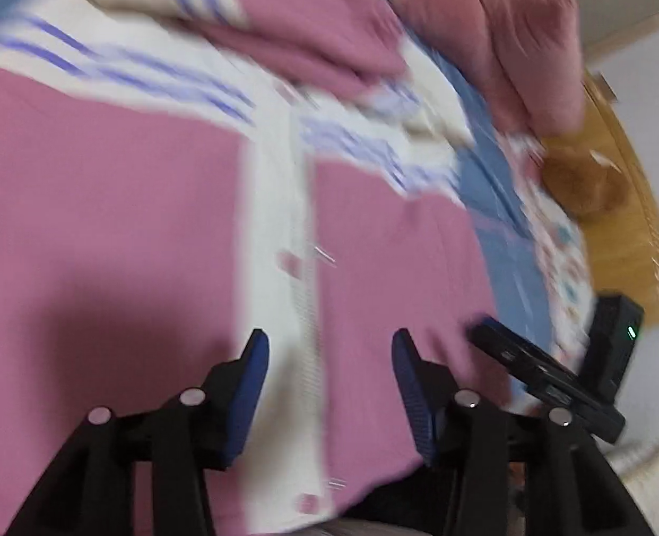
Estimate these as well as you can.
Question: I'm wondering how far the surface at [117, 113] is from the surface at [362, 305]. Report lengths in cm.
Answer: 21.7cm

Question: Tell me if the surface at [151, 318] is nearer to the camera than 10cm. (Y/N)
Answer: N

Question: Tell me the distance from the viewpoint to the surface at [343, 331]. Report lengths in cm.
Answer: 22.7cm

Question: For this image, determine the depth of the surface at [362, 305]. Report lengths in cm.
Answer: 24.6cm

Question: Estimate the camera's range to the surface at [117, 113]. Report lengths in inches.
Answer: 5.8in

